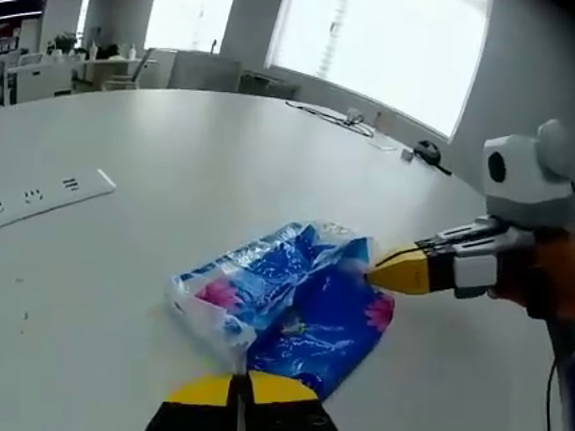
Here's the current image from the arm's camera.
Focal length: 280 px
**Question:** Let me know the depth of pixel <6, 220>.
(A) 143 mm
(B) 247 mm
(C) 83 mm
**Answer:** A

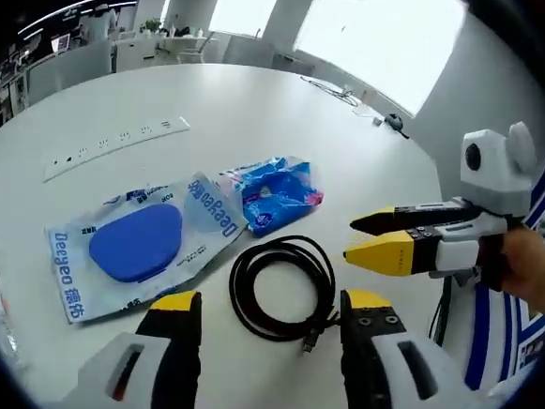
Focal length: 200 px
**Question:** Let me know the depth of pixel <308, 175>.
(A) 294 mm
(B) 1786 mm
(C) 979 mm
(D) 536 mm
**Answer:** A

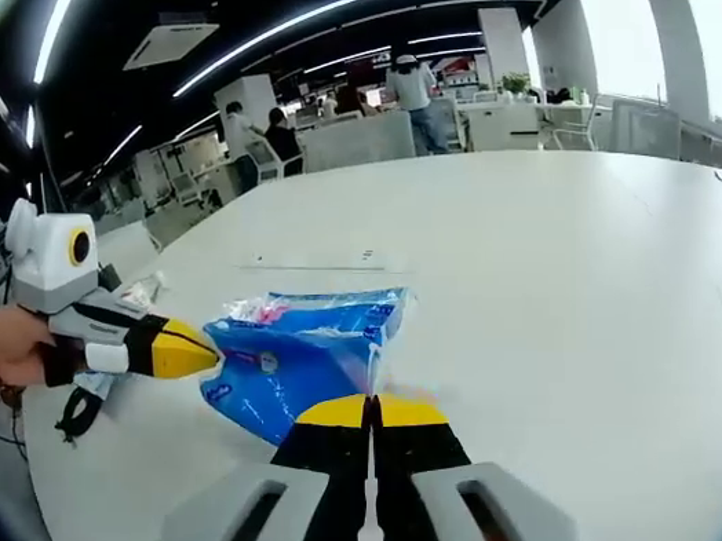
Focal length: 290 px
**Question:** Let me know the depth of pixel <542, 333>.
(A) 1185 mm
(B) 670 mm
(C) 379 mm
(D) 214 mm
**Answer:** D

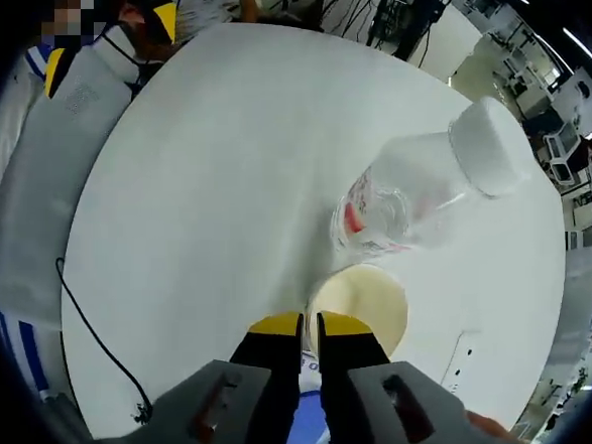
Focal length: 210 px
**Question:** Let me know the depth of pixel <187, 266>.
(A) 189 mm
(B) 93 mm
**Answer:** A

